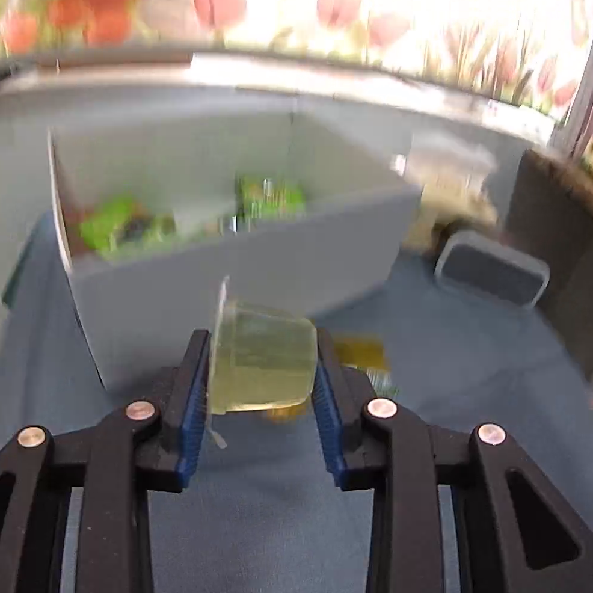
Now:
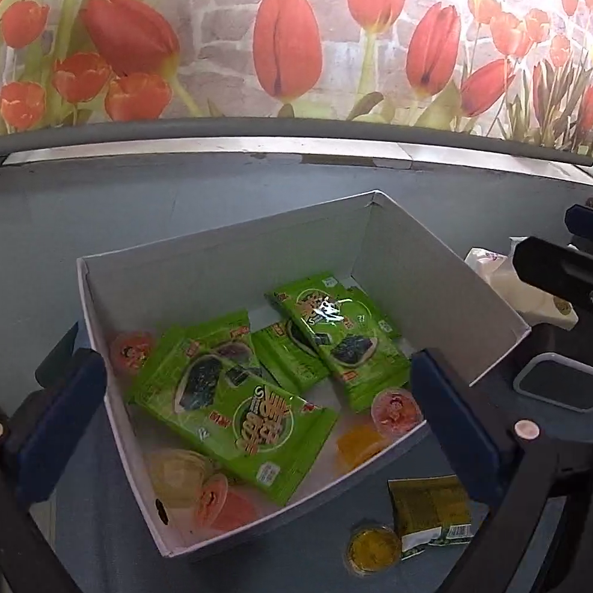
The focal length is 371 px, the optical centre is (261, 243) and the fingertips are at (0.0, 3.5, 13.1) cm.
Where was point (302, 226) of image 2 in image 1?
[229, 124]
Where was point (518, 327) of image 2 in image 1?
[406, 187]
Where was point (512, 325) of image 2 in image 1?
[400, 186]
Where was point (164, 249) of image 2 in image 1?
[117, 129]
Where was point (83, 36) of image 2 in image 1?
out of view
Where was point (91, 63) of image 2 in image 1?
[75, 3]
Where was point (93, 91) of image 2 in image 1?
[75, 23]
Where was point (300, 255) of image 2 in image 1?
[231, 151]
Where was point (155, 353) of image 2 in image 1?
[103, 213]
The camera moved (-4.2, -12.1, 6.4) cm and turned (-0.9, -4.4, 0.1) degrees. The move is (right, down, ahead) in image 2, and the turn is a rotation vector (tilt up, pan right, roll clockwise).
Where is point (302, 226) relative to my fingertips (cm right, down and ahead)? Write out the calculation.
Match in image 1: (229, 124)
Lens distortion: small
With the camera's turn undone = (229, 124) rotated by (0.9, 4.4, -0.1) degrees = (257, 118)
Disparity in y = 118 - 226 = -108 px
Pixels from centre = 118 - 243 = -125 px
Depth = (focal length * move down - pixels from centre * move ahead) / disparity = (371 * (-12.1) - (-125) * 6.4) / (-108) = (-4489.1 - (-800)) / (-108) = -3689.1 / (-108) = 34.2 cm
Right of the camera = (x - centre x) * depth / focal length = (302 - 261) * 34.2 / 371 = 3.8 cm
Down from the camera = (y - centre y) * depth / focal length = (226 - 243) * 34.2 / 371 = -1.6 cm
Offset = (right, down, depth) - fingertips = (3.8, -1.6, 34.2) - (0.0, 3.5, 13.1) = (3.8, -5.1, 21.1) cm
Between the fingers? no
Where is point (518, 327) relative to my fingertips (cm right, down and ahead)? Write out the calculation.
Match in image 1: (406, 187)
Lens distortion: too large to triangulate
Depth ~ 23.3 cm
Right of the camera ~ 20.1 cm
Down from the camera ~ 6.5 cm
Offset = (right, down, depth) - fingertips = (20.1, 6.5, 23.3) - (0.0, 3.5, 13.1) = (20.1, 3.0, 10.2) cm
Between the fingers? no
